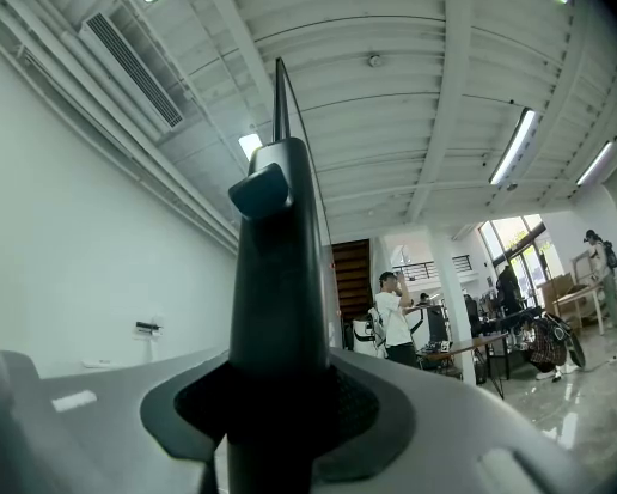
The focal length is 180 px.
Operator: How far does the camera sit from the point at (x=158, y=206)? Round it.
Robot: Roughly 1.59m from the viewpoint.
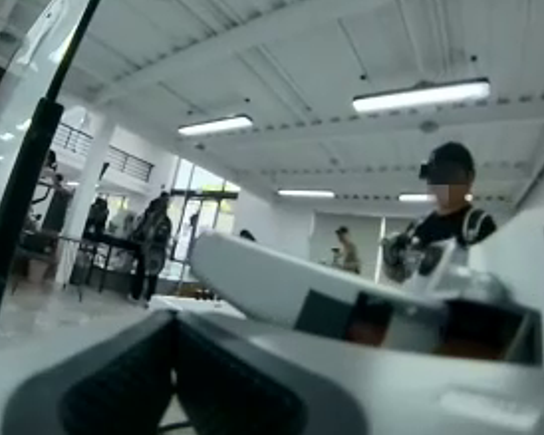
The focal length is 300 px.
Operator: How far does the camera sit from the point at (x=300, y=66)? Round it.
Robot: Roughly 2.62m from the viewpoint.
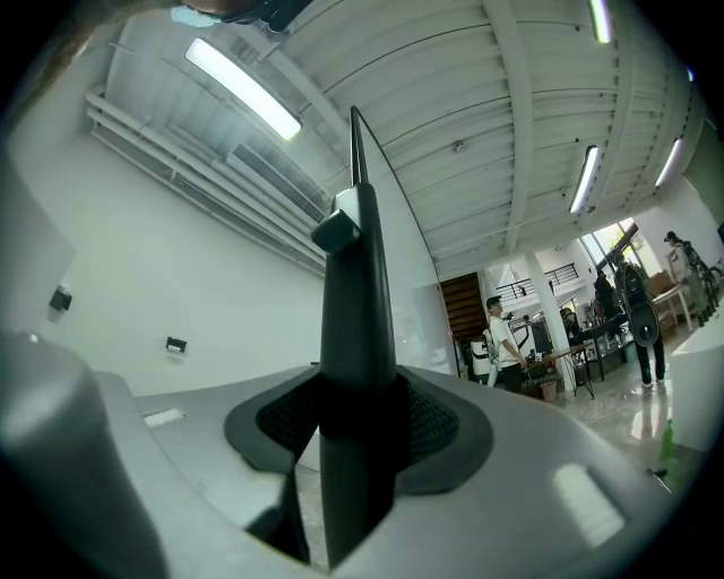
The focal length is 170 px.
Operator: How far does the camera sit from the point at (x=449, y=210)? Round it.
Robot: Roughly 2.02m from the viewpoint.
